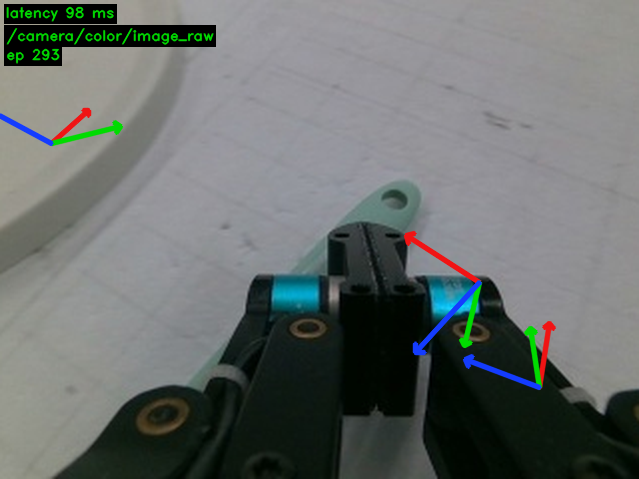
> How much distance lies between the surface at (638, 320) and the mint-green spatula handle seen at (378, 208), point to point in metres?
That's roughly 0.071 m.
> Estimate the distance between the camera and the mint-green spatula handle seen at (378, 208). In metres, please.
It's 0.122 m away.
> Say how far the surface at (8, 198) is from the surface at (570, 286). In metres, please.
About 0.151 m, straight-line.
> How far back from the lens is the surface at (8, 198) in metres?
Its depth is about 0.116 m.
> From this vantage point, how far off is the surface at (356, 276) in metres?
Maybe 0.081 m.
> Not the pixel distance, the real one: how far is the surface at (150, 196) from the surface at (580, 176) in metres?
Close to 0.131 m.
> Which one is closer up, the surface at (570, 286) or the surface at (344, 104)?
The surface at (570, 286), I think.
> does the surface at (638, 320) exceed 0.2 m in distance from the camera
No
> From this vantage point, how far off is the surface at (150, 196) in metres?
The surface at (150, 196) sits about 0.130 m away.
